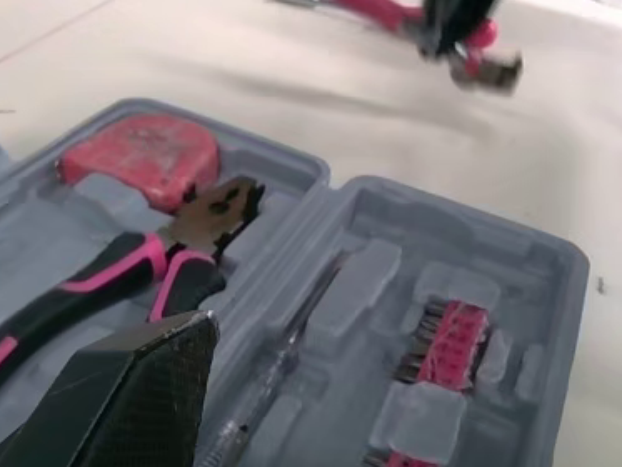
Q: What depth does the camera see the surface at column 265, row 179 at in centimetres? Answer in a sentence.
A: The surface at column 265, row 179 appears at a camera distance of 33.0 cm.
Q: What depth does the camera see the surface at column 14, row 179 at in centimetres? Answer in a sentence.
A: The surface at column 14, row 179 appears at a camera distance of 29.7 cm.
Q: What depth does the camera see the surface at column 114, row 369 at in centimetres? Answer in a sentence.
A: The surface at column 114, row 369 appears at a camera distance of 7.3 cm.
